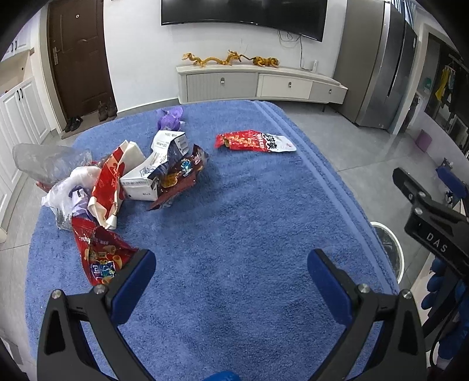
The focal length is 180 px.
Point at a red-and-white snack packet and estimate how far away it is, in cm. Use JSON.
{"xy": [255, 142], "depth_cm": 31.3}
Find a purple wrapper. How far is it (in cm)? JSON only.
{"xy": [170, 119], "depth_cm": 30.4}
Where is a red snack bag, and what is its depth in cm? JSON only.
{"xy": [100, 258], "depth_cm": 13.5}
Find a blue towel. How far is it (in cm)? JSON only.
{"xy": [234, 223], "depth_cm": 21.7}
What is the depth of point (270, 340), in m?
0.13
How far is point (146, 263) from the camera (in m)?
0.09
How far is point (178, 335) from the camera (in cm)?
13.0
